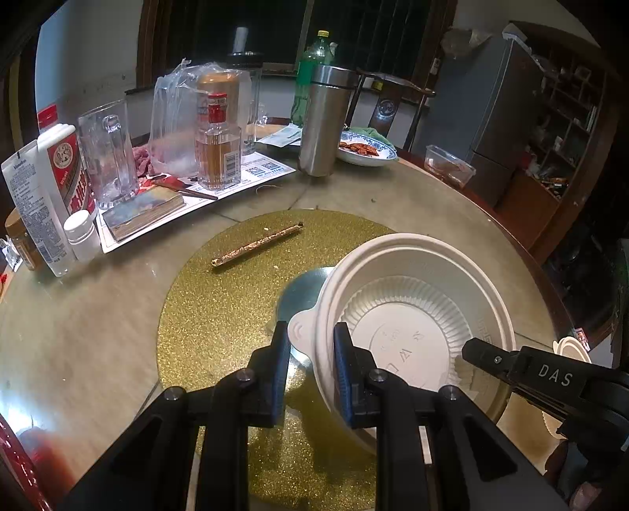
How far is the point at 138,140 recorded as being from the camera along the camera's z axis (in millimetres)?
490

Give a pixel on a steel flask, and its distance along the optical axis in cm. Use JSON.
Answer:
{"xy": [324, 122], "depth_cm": 32.5}

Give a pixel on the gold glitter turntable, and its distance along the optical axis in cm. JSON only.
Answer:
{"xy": [220, 315], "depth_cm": 19.5}

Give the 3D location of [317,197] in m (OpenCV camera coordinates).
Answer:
(0.008, -0.109, 0.376)

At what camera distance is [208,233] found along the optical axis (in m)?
0.286

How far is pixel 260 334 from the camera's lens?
0.190 m

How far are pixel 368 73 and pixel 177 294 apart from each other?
1.406 m

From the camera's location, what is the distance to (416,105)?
0.998 m

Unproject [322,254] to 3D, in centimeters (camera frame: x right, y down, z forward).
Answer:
(1.2, -1.3, 26.3)

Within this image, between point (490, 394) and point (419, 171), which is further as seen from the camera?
point (419, 171)

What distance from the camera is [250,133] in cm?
39.2

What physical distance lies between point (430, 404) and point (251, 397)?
0.200ft

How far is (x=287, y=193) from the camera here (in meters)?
0.371

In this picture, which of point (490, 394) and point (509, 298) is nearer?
point (490, 394)

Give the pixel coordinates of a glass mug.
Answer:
(108, 153)

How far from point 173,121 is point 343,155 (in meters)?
0.316

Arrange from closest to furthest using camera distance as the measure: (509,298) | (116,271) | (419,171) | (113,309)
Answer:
(113,309)
(116,271)
(509,298)
(419,171)

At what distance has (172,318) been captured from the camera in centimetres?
18.3

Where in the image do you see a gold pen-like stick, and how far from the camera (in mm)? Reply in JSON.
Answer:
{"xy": [258, 245], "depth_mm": 248}

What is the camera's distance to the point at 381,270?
6.46 inches

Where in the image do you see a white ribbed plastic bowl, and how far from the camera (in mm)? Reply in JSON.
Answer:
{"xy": [417, 315], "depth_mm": 172}

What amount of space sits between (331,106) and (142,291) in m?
0.352
